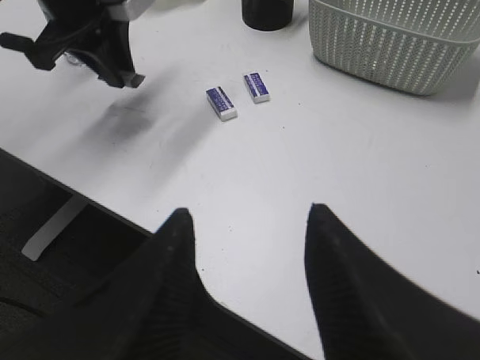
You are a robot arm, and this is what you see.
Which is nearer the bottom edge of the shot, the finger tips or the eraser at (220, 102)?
The finger tips

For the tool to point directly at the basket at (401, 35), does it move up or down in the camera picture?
Up

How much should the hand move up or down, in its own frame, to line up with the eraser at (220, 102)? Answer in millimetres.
Down: 61 mm

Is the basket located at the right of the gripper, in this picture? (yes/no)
Yes

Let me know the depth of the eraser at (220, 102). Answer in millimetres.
463 mm

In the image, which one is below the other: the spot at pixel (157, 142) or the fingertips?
The fingertips

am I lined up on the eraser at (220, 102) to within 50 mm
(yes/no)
No

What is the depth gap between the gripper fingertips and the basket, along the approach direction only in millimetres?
333 mm

